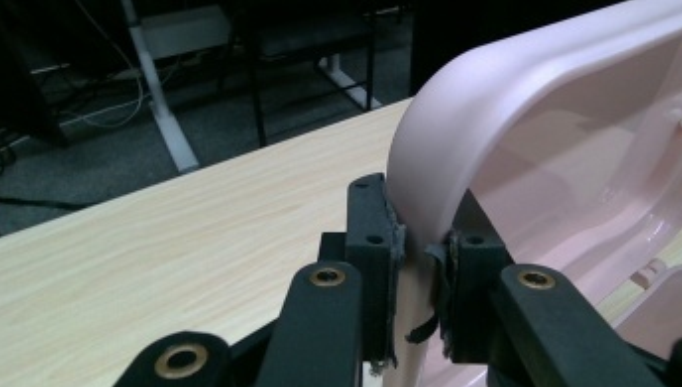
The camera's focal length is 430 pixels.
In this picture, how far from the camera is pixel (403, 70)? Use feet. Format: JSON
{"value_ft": 6.7}
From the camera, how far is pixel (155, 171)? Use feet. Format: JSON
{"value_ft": 4.8}
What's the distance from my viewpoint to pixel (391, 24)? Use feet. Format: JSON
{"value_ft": 8.0}
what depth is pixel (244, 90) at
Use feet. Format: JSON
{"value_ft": 6.2}
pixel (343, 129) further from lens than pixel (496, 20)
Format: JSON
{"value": false}
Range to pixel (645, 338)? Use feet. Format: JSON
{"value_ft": 0.8}
